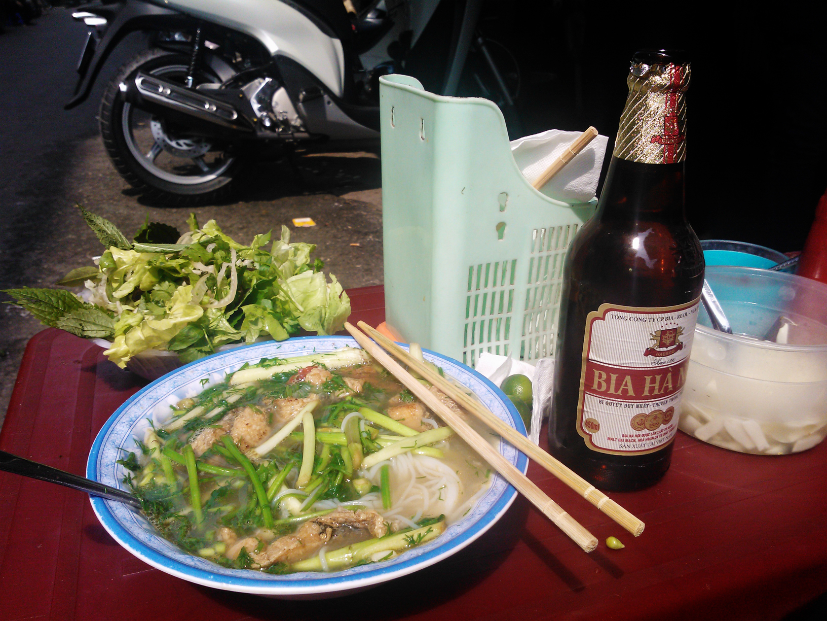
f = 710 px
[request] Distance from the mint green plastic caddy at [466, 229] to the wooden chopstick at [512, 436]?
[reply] 134 mm
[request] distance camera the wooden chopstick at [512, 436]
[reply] 364 mm
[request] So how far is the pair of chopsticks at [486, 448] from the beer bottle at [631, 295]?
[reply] 107 mm
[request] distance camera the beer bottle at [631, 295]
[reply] 360 mm
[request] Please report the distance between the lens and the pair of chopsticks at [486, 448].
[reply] 360 mm
